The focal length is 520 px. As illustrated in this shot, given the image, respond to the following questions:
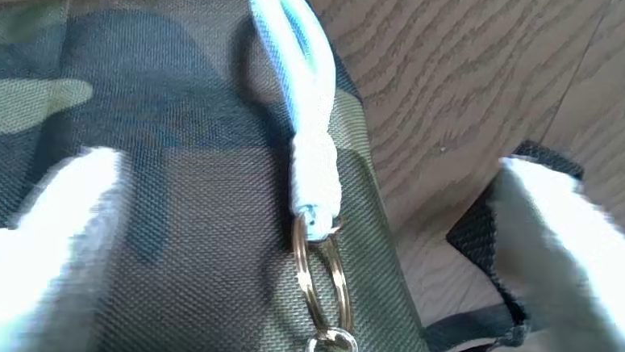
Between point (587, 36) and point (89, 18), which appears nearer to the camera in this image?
point (89, 18)

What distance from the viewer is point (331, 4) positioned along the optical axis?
0.21 meters

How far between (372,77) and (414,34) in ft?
0.08

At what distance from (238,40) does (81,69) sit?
0.05 meters

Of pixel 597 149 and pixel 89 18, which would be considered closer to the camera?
pixel 89 18

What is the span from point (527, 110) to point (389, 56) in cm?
7.6

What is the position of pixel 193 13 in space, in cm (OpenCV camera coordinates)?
(-4.2, -5.6, 18.1)

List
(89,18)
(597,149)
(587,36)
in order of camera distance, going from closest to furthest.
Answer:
(89,18) → (587,36) → (597,149)

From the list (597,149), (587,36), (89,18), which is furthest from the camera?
(597,149)

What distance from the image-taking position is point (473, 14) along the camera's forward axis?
0.21m

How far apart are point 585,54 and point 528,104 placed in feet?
0.10

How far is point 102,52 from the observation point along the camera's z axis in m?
0.17

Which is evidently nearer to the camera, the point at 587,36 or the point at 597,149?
the point at 587,36

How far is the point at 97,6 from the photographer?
0.597 feet

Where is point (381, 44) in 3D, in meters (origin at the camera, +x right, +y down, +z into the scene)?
(0.028, -0.055, 0.224)

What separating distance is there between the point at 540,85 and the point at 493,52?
3.2cm

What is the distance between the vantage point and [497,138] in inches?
10.57

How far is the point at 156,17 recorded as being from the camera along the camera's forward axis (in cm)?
17.8

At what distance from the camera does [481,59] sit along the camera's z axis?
0.23m

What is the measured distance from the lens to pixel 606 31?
22.5 centimetres

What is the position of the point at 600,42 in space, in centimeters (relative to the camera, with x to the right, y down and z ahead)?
(11.9, -5.5, 22.9)

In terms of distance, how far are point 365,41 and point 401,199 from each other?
10.8 centimetres

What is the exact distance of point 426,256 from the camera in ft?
1.14
